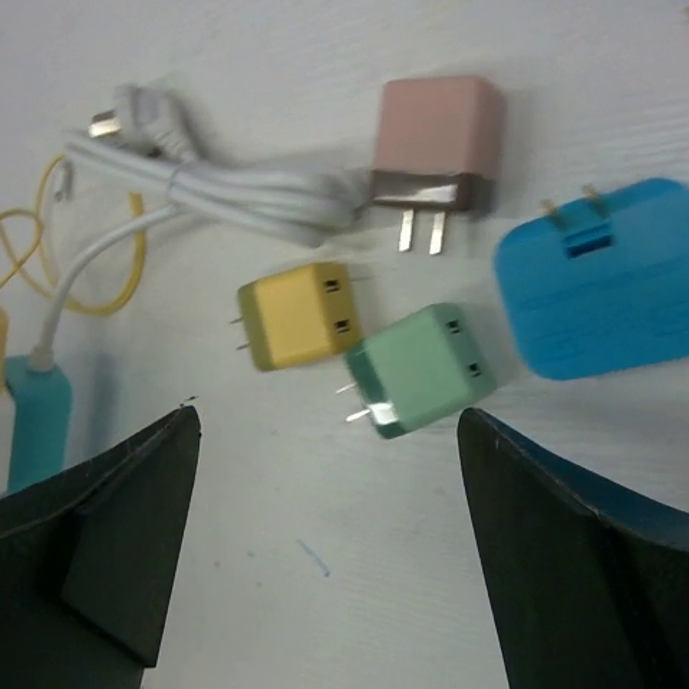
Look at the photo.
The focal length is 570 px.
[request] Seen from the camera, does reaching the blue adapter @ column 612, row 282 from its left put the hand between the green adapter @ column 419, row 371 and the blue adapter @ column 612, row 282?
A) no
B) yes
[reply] B
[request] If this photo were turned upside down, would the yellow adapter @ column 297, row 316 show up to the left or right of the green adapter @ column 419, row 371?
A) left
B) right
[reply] B
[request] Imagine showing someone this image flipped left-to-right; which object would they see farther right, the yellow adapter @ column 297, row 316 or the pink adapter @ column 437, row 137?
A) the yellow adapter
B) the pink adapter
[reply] A
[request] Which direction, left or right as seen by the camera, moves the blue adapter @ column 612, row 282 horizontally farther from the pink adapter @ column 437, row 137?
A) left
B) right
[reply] B
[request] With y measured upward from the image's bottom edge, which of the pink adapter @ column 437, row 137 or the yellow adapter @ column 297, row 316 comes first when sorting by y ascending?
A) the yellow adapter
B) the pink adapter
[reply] A
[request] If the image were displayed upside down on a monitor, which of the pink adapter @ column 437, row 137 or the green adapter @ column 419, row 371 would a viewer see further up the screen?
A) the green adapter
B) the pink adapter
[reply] A
